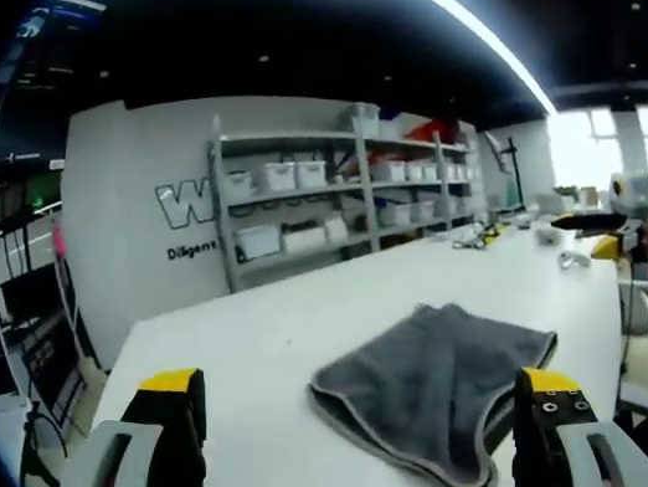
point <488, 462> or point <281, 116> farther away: point <281, 116>
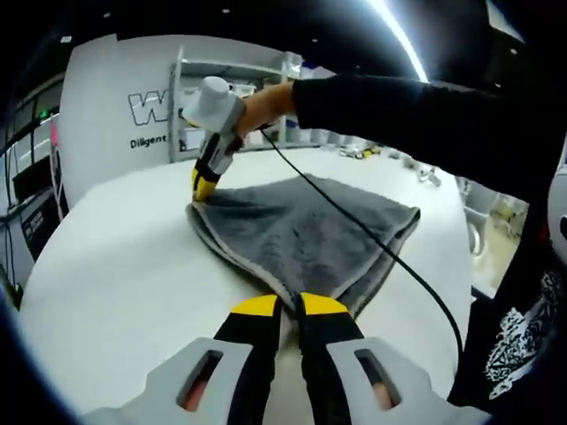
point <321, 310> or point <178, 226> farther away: point <178, 226>
